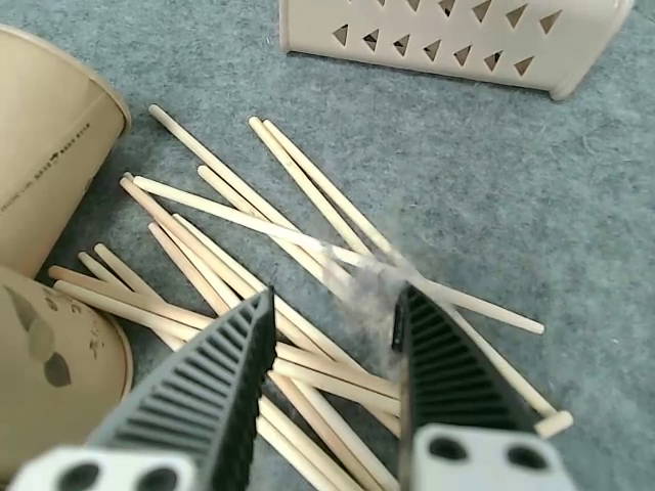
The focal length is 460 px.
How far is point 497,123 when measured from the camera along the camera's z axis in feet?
0.822

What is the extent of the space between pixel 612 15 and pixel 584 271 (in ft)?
0.392

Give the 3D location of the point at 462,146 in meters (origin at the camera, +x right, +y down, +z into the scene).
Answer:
(0.075, -0.050, 0.244)

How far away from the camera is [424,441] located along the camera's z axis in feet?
0.253

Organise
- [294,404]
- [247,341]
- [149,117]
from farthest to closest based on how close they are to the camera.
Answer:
[149,117]
[294,404]
[247,341]

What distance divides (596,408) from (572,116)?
153 millimetres

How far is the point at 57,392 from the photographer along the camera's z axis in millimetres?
145

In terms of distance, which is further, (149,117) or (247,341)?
(149,117)

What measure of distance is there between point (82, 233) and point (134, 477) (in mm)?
179

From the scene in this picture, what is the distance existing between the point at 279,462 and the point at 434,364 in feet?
0.341

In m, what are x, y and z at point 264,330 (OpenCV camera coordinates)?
(-0.014, 0.023, 0.120)

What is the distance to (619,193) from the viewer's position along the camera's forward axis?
234mm

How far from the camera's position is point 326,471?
0.560 feet

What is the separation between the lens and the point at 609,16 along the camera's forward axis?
0.216 meters

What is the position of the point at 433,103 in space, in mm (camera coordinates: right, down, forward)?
(62, -76, 255)

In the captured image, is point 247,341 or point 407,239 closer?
point 247,341

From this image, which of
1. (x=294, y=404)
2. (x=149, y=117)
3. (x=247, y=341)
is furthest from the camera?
(x=149, y=117)

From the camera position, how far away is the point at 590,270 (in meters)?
0.217

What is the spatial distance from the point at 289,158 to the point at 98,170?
0.320 feet

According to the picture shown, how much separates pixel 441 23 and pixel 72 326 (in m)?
0.215

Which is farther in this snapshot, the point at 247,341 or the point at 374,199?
the point at 374,199

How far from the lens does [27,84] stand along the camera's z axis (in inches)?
8.05

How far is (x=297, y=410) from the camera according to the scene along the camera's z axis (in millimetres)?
186
